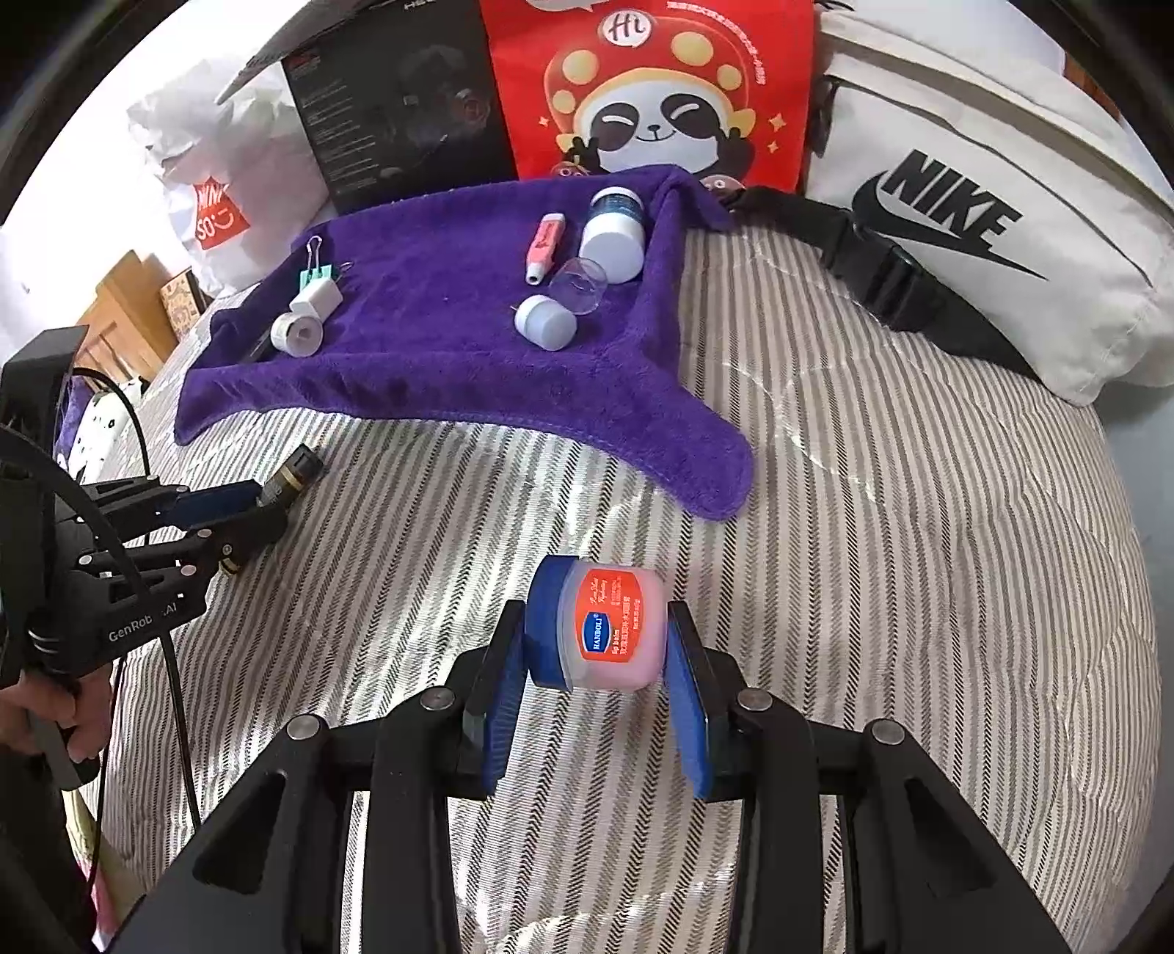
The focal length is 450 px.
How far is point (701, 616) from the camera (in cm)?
14.5
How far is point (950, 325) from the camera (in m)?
0.189
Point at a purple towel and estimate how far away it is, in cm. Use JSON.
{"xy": [422, 339], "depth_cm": 23.3}
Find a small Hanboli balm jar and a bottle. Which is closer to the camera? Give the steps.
Small Hanboli balm jar: pixel (596, 621), depth: about 10.6 cm
Bottle: pixel (613, 233), depth: about 20.9 cm
Compare the depths: 10.6 < 20.9
Closer to the camera: small Hanboli balm jar
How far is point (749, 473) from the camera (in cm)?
15.1
